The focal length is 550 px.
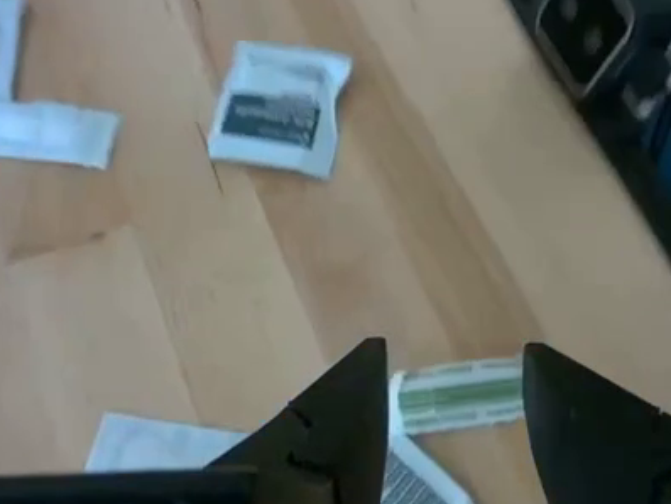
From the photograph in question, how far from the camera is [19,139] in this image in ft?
0.739

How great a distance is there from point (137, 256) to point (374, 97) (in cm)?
11.2

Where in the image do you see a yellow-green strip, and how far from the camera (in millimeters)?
(457, 394), 186 millimeters

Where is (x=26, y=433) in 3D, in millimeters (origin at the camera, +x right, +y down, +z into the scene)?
(-98, 58, 188)

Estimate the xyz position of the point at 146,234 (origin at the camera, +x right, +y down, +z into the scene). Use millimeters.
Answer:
(-68, -6, 211)

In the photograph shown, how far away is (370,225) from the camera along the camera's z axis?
0.692 ft

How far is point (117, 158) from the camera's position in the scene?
22.3cm

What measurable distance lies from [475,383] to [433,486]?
3.8 centimetres

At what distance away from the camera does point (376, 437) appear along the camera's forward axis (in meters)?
0.084

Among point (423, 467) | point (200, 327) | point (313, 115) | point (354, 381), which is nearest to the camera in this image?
point (354, 381)

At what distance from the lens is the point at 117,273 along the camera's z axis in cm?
20.6

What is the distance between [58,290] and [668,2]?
238 mm

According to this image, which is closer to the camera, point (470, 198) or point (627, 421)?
point (627, 421)

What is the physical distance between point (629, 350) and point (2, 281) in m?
0.226

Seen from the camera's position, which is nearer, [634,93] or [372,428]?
[372,428]

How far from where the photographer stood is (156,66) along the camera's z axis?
0.237m

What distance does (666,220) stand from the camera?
0.208 meters

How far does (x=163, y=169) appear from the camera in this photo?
0.221m
